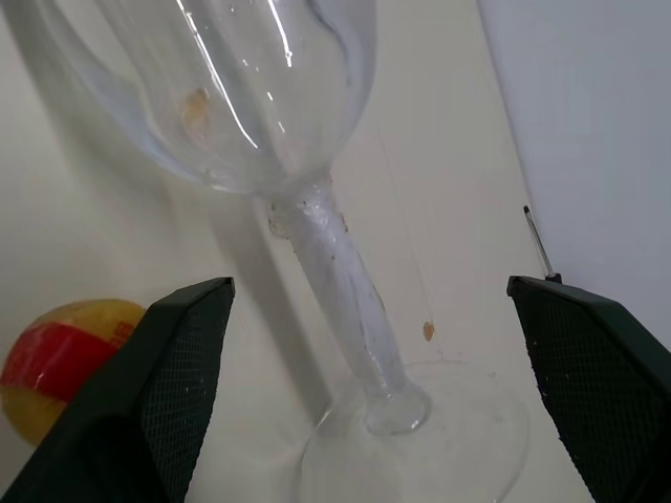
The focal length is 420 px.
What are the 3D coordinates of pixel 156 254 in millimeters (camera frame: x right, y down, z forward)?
(-48, 1, 120)

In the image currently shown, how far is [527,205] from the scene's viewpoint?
545mm

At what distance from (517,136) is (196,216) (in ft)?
1.747

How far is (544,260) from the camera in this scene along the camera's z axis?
0.560 metres

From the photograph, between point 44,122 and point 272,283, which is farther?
point 272,283

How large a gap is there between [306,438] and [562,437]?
0.101 metres

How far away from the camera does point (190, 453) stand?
71mm

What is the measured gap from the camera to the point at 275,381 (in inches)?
5.93

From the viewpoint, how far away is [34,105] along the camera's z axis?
0.101m

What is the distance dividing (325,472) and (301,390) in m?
0.034

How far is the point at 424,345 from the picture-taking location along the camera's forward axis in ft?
0.776

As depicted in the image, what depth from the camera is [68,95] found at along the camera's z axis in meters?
0.107

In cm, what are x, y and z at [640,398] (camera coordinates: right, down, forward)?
(4.7, 2.2, 6.1)

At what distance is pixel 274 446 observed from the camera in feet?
0.481

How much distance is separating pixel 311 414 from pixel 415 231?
13.7 centimetres

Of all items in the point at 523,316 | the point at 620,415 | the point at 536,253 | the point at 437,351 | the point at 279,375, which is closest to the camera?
the point at 620,415

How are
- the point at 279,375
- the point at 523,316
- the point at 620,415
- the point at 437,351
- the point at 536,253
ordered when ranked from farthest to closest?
the point at 536,253, the point at 437,351, the point at 279,375, the point at 523,316, the point at 620,415

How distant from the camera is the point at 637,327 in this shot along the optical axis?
0.068 metres

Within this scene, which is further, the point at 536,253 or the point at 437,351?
the point at 536,253

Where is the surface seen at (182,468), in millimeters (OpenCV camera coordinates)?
(-23, 36, 68)

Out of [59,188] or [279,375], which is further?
[279,375]

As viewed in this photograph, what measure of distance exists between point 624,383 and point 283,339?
0.111 m
